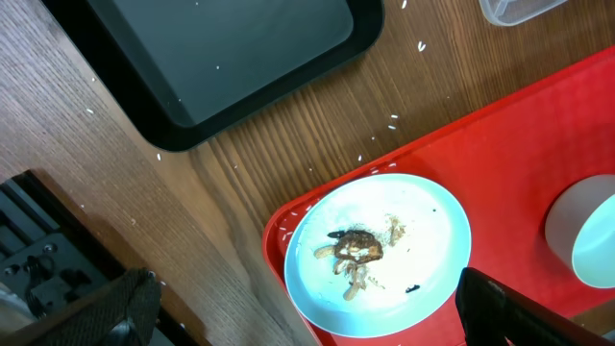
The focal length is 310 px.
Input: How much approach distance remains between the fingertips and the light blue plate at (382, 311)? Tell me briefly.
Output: 6.5 inches.
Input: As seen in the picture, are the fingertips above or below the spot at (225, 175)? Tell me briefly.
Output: In the picture, the fingertips are below the spot at (225, 175).
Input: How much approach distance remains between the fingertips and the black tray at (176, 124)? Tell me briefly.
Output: 6.8 inches.
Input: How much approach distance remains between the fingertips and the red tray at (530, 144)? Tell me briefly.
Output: 8.4 inches.
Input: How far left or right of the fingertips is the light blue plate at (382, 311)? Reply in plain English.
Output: 3.2 inches right to line up with the light blue plate at (382, 311).
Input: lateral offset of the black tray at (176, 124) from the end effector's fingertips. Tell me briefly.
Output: Best guess: 4.2 inches left.
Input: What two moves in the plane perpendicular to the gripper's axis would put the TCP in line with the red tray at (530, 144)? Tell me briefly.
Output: The gripper should go 8.6 inches right and 1.4 inches down.
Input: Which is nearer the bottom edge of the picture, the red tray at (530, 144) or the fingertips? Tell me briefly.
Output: The fingertips are nearer the bottom of the picture than the red tray at (530, 144).
